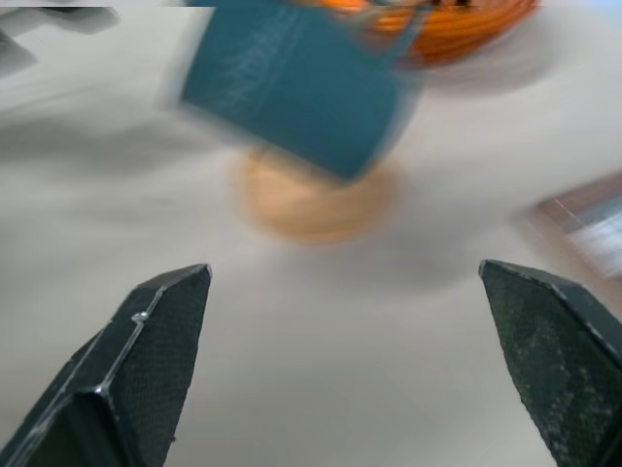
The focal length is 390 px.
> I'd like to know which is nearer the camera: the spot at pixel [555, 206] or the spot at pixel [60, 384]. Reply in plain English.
Should be the spot at pixel [60, 384].
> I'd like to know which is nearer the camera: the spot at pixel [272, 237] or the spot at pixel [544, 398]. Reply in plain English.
Should be the spot at pixel [544, 398].
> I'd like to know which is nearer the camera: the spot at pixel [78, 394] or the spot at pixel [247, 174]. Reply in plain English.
Should be the spot at pixel [78, 394].
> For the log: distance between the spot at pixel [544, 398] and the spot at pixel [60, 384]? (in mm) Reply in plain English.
roughly 87mm
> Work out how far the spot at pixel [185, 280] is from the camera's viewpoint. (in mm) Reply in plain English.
85mm, roughly.
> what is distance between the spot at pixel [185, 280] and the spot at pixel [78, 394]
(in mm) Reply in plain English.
roughly 32mm
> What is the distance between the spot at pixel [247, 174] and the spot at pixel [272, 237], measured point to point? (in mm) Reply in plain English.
Roughly 60mm.
